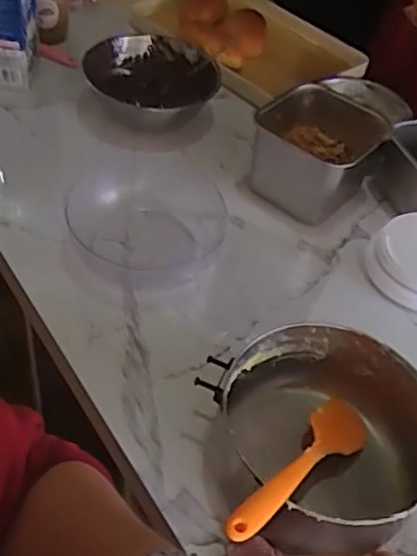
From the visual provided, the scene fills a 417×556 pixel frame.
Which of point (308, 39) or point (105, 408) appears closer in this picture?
point (105, 408)

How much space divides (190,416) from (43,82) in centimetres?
56.3

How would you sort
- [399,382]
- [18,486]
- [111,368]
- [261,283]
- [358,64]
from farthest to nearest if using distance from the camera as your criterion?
[358,64]
[261,283]
[111,368]
[399,382]
[18,486]

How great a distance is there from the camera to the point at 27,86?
945 millimetres

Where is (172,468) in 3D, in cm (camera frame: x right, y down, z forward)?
(-3.4, 17.7, 59.6)

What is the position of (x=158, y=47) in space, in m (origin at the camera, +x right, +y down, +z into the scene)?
(-0.074, -0.339, 0.975)

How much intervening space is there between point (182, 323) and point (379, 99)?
48.4 centimetres

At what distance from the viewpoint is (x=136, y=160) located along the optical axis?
89.1 centimetres

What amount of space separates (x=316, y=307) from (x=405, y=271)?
0.108 m

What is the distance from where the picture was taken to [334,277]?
78.1 centimetres

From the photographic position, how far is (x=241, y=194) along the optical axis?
86.2 cm

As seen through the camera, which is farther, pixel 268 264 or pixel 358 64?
pixel 358 64

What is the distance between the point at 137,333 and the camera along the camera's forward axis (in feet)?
2.248

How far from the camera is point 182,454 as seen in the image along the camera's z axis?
0.606 meters

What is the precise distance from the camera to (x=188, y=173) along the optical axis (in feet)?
2.893

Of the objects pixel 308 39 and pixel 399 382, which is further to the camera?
pixel 308 39

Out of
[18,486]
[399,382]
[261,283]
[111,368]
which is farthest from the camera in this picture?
[261,283]

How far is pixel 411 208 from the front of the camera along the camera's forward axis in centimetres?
81.9

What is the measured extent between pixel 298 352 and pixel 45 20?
71.6cm

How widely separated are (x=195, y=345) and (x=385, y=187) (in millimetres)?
376

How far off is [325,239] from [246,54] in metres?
0.422

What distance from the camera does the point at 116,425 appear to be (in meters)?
0.608

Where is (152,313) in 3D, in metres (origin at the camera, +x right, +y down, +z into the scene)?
(-0.062, 0.039, 0.716)
